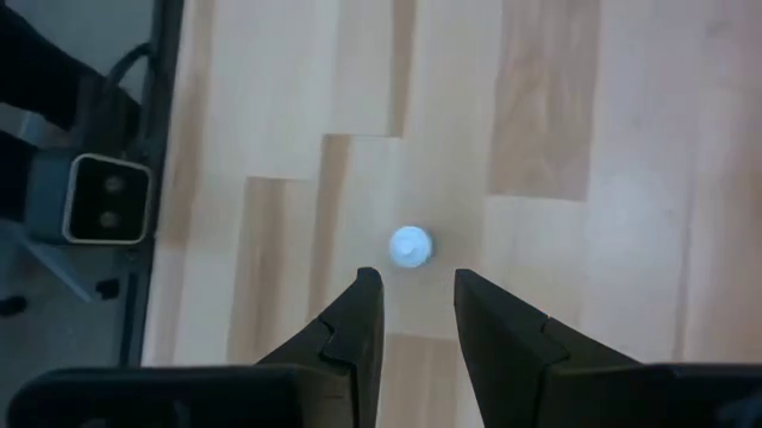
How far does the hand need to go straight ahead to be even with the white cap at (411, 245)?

About 44 mm.

